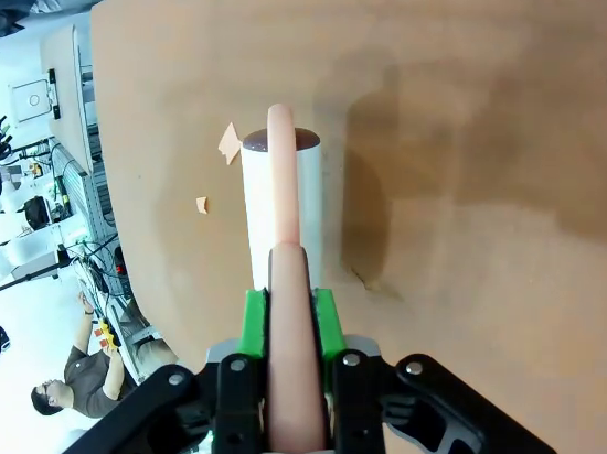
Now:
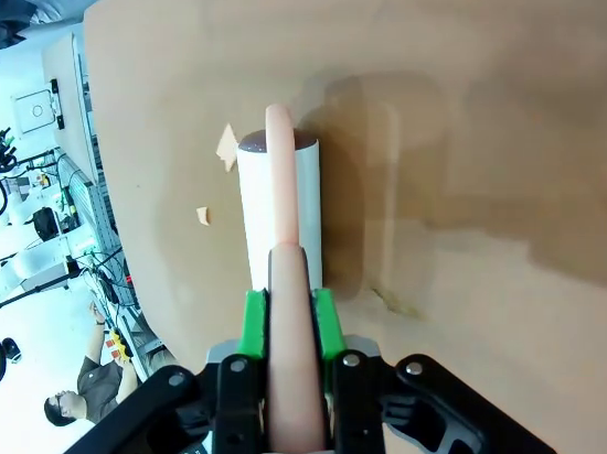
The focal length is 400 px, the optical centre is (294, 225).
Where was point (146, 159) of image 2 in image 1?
[148, 151]
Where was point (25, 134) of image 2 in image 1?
[21, 123]
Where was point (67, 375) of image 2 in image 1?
[54, 364]
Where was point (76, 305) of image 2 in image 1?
[65, 295]
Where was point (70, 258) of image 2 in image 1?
[62, 247]
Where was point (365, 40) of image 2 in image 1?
[355, 57]
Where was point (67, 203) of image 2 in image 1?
[60, 192]
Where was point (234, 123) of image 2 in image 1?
[237, 122]
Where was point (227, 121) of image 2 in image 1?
[230, 119]
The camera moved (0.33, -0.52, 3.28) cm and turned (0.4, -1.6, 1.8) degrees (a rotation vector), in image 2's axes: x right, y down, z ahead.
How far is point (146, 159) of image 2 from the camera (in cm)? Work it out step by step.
In image 1: (148, 151)
Lens distortion: too large to triangulate
Estimated depth ≈ 44.9 cm
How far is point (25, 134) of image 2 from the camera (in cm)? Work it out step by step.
In image 1: (21, 123)
Lens distortion: too large to triangulate
Estimated depth ≈ 161.4 cm
